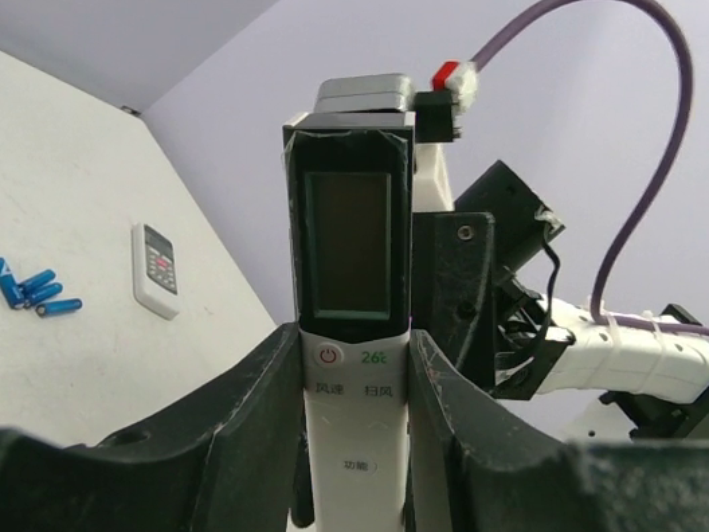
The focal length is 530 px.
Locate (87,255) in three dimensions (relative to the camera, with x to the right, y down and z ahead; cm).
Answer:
(-26.5, -1.0, 53.1)

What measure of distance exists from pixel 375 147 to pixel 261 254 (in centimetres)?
79.5

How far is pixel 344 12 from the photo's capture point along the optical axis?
0.881 metres

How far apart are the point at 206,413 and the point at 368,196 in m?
0.059

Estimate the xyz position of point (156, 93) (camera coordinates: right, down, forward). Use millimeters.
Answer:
(-344, -300, 930)

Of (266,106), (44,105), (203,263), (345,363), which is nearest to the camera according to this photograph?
(345,363)

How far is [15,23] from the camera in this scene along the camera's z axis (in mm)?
658

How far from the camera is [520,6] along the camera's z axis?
2.719 feet

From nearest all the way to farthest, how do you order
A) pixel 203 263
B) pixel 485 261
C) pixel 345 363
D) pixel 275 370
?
1. pixel 275 370
2. pixel 345 363
3. pixel 485 261
4. pixel 203 263

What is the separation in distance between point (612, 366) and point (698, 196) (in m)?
0.553

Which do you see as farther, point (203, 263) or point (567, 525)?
point (203, 263)

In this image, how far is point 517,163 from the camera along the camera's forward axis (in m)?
0.835

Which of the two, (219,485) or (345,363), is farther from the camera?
(345,363)

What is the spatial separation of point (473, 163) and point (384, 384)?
75.4 cm

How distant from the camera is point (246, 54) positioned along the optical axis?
0.918 meters

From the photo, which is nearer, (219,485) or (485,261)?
(219,485)

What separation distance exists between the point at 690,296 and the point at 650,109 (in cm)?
29.4

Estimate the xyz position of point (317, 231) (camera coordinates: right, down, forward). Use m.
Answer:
(-0.008, -0.008, 0.123)

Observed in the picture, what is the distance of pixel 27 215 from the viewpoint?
489 millimetres

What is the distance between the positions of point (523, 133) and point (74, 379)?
0.705 metres

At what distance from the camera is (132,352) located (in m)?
0.495

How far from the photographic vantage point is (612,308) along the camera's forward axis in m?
0.810

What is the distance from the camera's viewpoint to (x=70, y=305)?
0.449 metres
